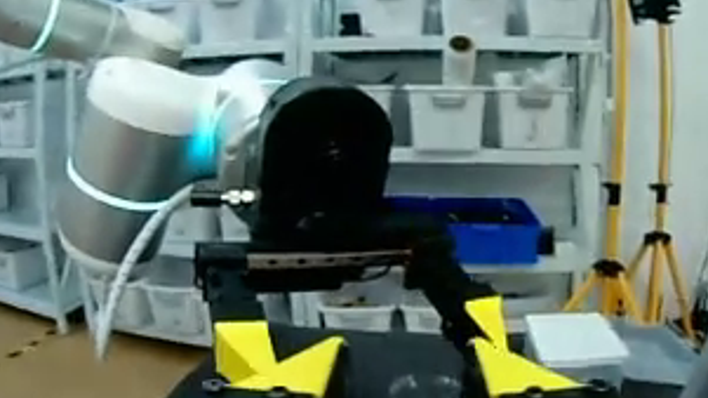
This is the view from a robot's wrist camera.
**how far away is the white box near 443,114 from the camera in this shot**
~174 centimetres

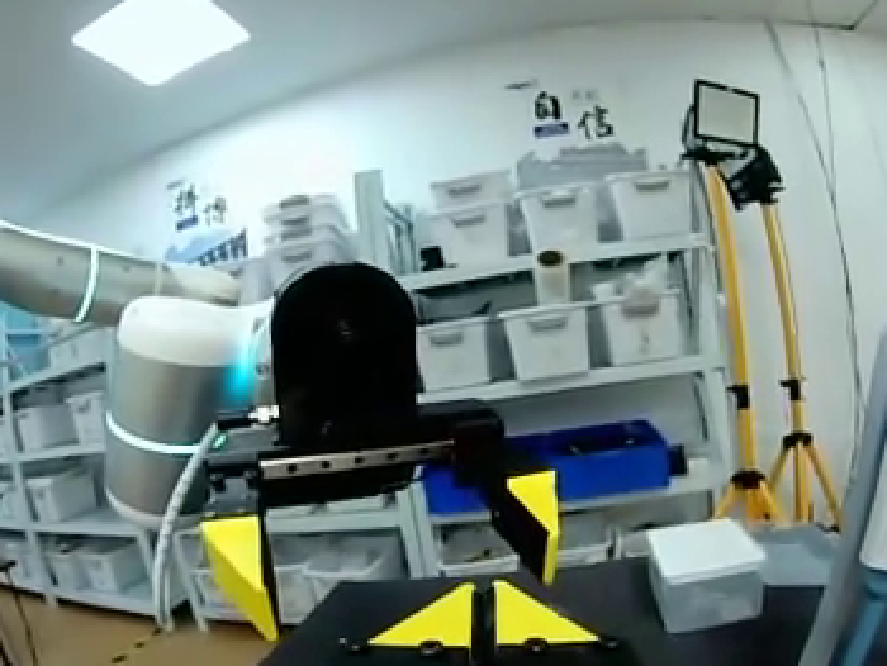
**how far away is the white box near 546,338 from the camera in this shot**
~172 centimetres

